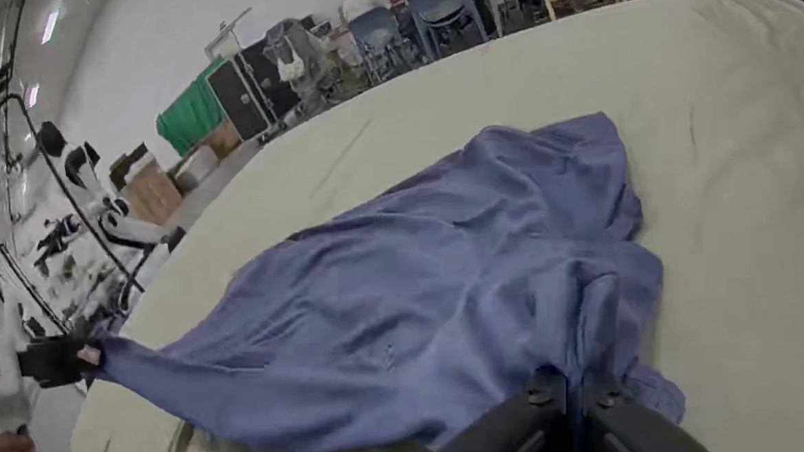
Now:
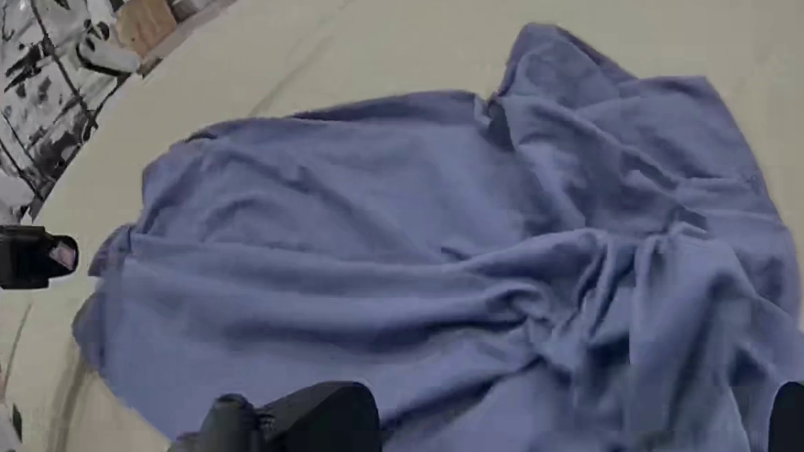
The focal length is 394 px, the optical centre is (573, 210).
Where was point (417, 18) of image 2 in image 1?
[404, 148]
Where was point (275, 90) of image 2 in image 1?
[314, 220]
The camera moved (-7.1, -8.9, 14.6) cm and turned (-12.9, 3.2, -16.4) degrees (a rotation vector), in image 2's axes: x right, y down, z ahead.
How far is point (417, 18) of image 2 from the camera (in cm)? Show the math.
Match in image 1: (404, 148)
Lens distortion: too large to triangulate
Estimated depth ≈ 46.5 cm
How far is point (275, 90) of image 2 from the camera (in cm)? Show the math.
Match in image 1: (314, 220)
Lens distortion: too large to triangulate
Estimated depth ≈ 38.5 cm
